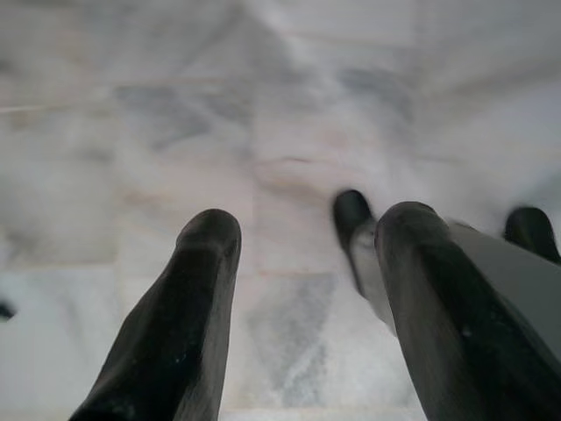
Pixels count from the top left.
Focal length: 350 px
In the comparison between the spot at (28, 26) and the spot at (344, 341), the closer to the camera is the spot at (344, 341).
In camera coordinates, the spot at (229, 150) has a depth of 60 cm.
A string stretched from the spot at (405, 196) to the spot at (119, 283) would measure 53 cm.
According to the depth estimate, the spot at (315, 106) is 59 cm from the camera.
